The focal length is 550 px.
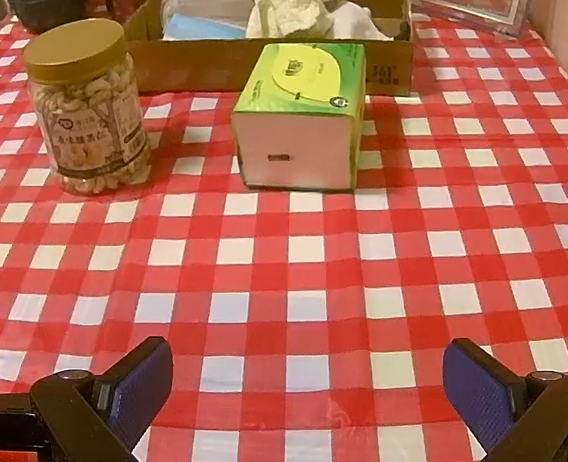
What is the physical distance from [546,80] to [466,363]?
1.923ft

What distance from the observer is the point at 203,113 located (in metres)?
0.58

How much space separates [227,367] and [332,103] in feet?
0.69

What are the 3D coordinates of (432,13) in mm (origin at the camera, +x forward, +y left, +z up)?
(723, -205, 301)

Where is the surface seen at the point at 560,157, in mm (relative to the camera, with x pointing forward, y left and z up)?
(490, -264, 69)

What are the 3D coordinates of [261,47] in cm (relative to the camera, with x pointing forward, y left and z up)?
(55.8, 2.5, 18.9)

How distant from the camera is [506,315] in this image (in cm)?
36.5

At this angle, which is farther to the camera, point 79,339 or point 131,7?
point 131,7

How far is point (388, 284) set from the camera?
397 millimetres

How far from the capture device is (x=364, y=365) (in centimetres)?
34.8

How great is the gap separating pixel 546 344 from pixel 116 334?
29.5cm

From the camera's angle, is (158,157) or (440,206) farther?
(158,157)

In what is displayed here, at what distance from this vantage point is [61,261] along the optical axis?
17.21 inches

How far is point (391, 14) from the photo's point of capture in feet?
2.34

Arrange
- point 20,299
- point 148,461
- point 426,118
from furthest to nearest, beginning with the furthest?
point 426,118
point 20,299
point 148,461

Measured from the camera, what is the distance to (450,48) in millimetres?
657

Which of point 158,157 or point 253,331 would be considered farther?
point 158,157

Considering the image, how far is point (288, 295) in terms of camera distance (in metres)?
0.40

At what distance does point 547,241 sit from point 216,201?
275 millimetres

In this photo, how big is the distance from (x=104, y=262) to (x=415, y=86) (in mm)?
376

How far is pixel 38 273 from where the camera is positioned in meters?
0.43

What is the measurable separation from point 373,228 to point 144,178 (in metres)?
0.21

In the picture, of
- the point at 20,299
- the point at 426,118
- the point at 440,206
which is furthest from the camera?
the point at 426,118
